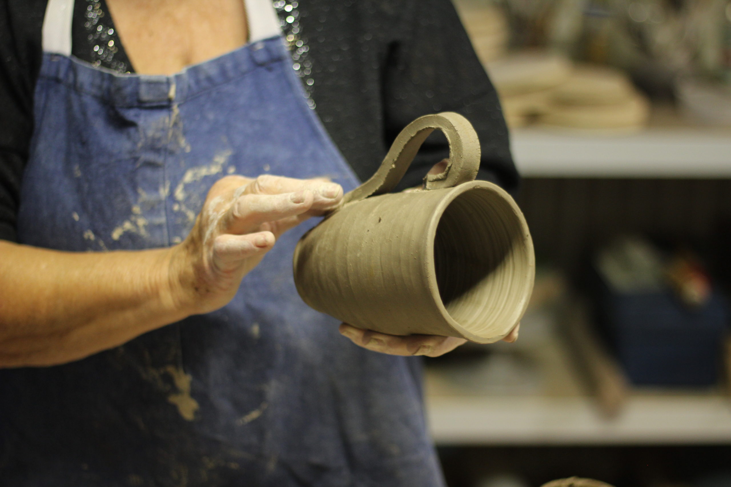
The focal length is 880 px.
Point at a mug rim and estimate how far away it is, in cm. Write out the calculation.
Pixel: (433, 269)
Opposite edges: (470, 182), (486, 342)
Size in the image = √((486 - 470)² + (342 - 182)²) = 161 px
True size ≈ 9.3 cm
Depth = focal length · true size / size in the image = 880 · 9.3 / 161 = 50.8 cm
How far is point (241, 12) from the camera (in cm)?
67.1
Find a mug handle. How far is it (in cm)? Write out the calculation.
Pixel: (411, 145)
Opposite edges: (343, 196), (476, 133)
Size in the image = √((476 - 343)² + (196 - 133)²) = 147 px
True size ≈ 8.9 cm
Depth = focal length · true size / size in the image = 880 · 8.9 / 147 = 53.3 cm
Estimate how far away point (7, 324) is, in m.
0.600
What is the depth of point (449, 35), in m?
0.686
